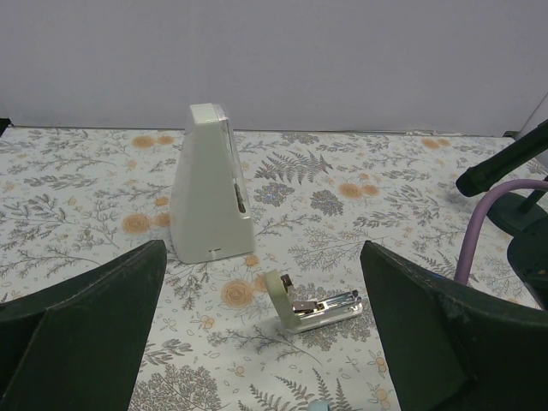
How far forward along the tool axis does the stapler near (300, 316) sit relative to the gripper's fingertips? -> ~2.7 in
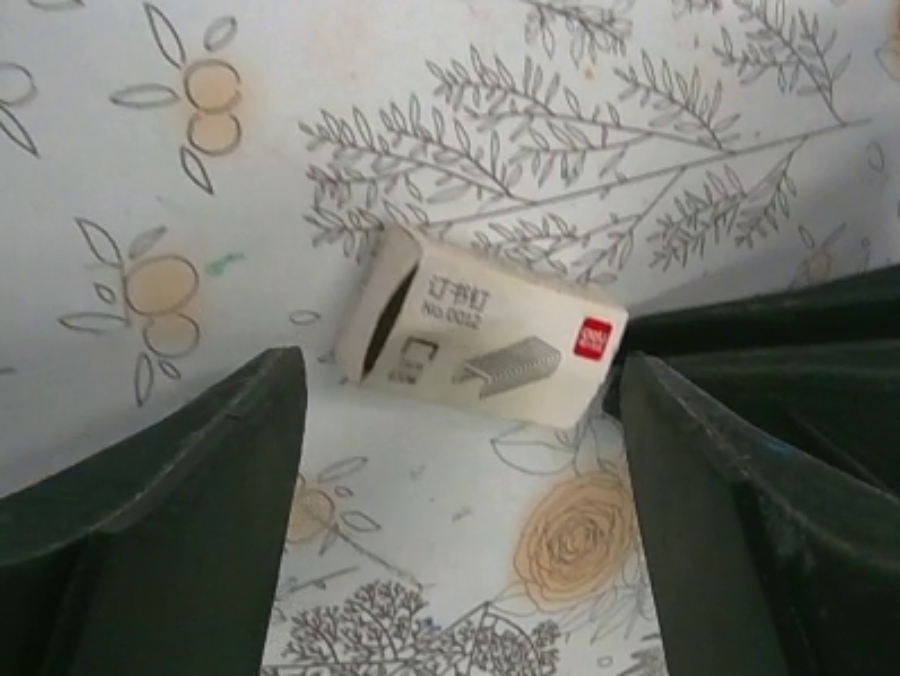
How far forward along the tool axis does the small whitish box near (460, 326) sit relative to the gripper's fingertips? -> ~0.7 in
